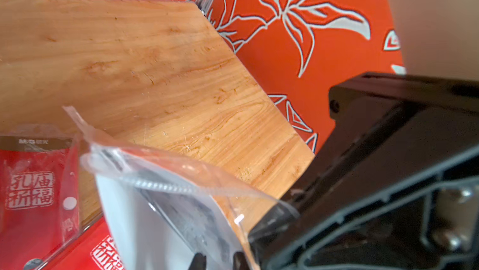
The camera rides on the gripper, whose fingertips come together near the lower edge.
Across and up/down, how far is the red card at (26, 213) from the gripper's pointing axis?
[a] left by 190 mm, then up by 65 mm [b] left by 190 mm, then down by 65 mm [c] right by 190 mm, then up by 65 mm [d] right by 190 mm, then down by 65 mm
b
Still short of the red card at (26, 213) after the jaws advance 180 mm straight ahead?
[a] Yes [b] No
b
